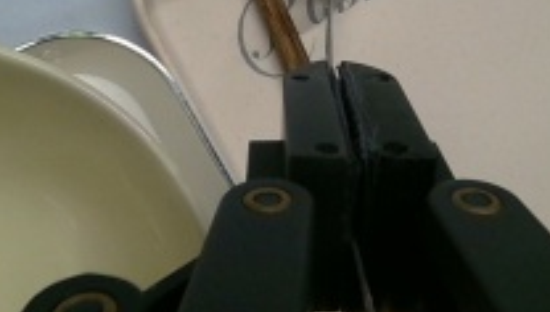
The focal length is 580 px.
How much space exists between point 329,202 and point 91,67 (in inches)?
4.69

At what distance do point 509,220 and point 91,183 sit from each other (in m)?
0.100

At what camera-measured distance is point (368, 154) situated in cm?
8.2

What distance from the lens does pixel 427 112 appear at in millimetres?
220

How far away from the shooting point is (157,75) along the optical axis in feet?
0.565

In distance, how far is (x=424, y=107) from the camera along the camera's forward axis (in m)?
0.220

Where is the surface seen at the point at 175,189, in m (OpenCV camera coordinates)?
(-0.020, 0.006, 0.116)

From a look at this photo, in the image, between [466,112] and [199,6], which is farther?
[466,112]

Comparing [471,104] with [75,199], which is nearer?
[75,199]

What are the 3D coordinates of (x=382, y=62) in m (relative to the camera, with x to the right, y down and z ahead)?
(0.041, -0.036, 0.215)

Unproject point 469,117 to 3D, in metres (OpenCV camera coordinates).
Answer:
(0.078, -0.016, 0.228)

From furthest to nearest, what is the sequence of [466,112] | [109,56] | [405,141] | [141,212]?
[466,112]
[109,56]
[141,212]
[405,141]

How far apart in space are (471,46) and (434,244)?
0.594ft

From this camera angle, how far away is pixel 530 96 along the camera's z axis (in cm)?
24.2

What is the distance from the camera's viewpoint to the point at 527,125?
23.9 cm

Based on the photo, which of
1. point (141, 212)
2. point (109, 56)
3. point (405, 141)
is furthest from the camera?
point (109, 56)

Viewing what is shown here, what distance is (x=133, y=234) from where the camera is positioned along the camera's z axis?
0.143 metres

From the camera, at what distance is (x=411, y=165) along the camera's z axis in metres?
0.079

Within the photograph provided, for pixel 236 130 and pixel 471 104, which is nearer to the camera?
pixel 236 130

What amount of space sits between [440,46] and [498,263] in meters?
0.178

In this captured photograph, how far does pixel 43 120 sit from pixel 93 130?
0.012m

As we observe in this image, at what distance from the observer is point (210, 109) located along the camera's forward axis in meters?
0.187

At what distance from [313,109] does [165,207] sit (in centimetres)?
4.7
